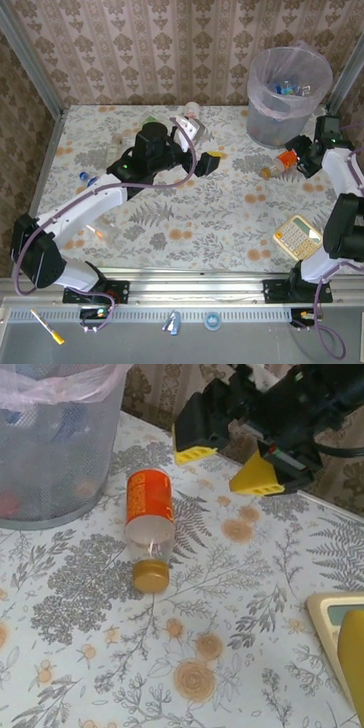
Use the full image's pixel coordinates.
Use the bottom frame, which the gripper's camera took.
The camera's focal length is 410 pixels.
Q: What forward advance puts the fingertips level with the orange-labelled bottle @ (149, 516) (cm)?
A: Still 33.8 centimetres.
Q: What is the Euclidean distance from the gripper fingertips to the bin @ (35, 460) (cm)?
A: 36.0 centimetres.
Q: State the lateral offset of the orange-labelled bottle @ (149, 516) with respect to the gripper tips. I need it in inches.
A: Probably 1.1 inches right.
